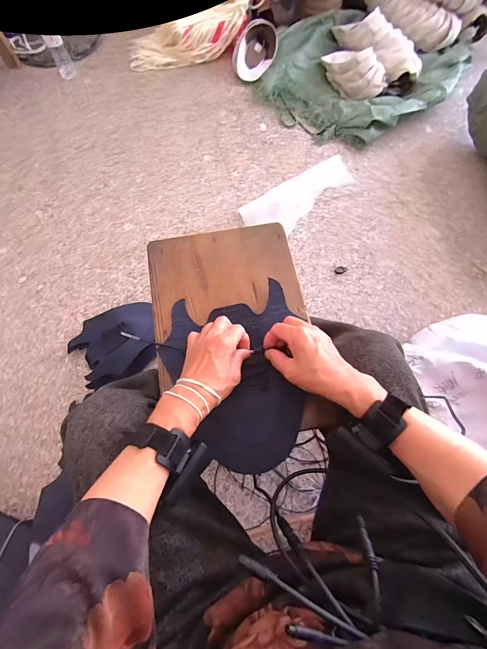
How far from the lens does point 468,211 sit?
40.42 inches

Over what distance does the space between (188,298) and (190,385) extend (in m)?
0.165

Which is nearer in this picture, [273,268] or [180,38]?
[273,268]

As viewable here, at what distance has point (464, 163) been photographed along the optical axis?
1.100m

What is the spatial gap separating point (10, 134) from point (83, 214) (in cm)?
48.1

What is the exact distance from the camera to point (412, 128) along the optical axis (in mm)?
1147

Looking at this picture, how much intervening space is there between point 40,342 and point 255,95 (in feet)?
3.886

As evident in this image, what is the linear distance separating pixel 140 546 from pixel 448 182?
131.6cm

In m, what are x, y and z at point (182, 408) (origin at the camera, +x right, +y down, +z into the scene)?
(-0.063, 0.087, 0.317)

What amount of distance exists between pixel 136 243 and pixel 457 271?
39.23 inches

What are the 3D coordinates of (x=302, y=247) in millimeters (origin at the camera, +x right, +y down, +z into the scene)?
(186, -245, 970)

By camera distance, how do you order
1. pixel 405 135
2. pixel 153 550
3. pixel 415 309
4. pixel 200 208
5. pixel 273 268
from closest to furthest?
pixel 153 550, pixel 273 268, pixel 415 309, pixel 200 208, pixel 405 135

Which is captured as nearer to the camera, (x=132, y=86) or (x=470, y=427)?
(x=470, y=427)

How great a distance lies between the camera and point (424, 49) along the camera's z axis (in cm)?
124.6

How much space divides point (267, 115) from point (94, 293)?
3.012 ft

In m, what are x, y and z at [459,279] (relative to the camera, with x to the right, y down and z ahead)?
(0.657, -0.137, 0.930)

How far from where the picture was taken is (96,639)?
210mm

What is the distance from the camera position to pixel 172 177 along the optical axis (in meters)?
1.061

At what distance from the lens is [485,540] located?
248 millimetres

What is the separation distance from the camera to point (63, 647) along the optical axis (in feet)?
0.642

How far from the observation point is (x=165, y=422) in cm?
30.6

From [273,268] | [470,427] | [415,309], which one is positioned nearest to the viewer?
[273,268]

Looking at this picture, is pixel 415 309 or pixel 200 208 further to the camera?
pixel 200 208
